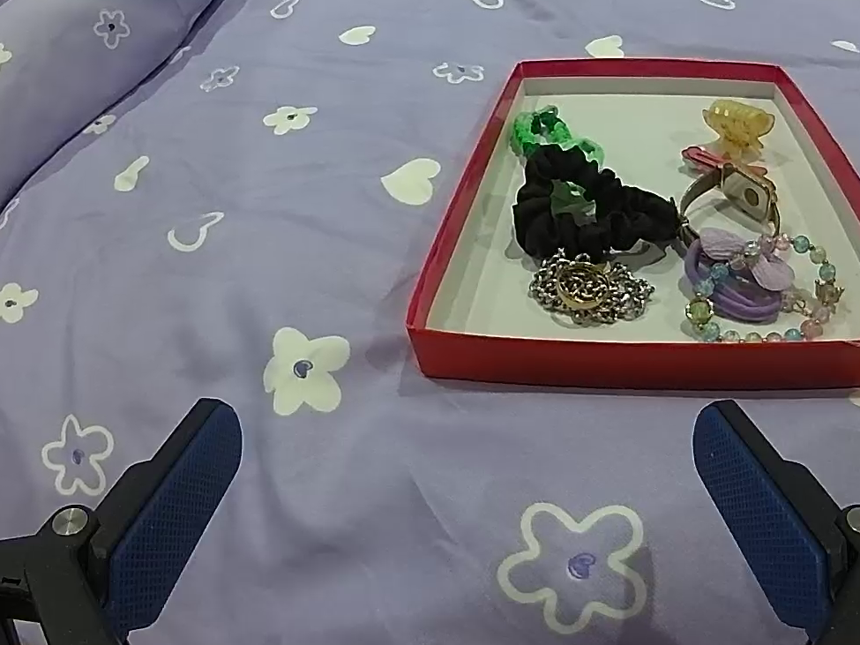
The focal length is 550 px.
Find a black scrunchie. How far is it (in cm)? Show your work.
Pixel: (626, 213)
Endpoints: (516, 200), (676, 207)
Size in the image = √((676 − 516)² + (207 − 200)²) = 160 px
True size ≈ 7.8 cm
Distance = focal length × true size ÷ size in the image = 550 × 7.8 ÷ 160 = 26.8 cm
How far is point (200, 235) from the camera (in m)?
0.296
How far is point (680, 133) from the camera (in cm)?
34.3
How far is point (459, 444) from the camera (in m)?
0.182
